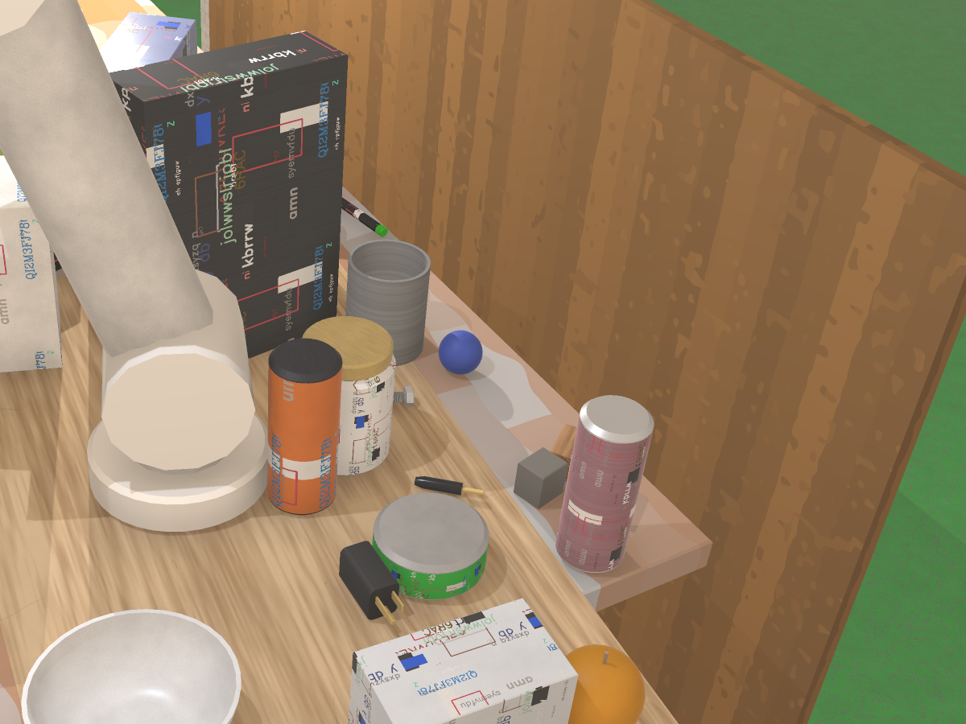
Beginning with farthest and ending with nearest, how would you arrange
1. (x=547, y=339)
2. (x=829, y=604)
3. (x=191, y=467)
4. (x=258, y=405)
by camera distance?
(x=547, y=339), (x=829, y=604), (x=258, y=405), (x=191, y=467)

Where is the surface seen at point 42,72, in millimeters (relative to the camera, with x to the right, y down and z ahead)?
(-260, -170, 748)

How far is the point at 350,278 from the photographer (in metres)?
1.112

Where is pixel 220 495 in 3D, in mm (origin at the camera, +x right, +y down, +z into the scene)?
(-194, 98, 936)

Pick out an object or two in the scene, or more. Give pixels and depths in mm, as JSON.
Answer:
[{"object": "plug", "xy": [444, 486], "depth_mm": 1006}, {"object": "ball", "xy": [460, 352], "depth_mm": 1119}]

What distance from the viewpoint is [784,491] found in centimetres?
120.1

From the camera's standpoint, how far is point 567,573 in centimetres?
95.2

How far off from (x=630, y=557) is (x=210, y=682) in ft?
1.098

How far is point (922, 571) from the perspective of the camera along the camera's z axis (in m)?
2.385

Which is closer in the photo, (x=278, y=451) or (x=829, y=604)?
(x=278, y=451)

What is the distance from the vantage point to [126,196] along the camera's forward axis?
0.814 meters

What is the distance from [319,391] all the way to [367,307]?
0.217 metres

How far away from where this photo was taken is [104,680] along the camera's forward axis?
81.3 cm

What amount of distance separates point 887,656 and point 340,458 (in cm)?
151.4

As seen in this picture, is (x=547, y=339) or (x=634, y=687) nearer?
(x=634, y=687)

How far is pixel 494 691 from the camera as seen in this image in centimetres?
75.7

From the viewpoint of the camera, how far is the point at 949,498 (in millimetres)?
2572

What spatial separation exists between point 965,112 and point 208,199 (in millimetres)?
3810
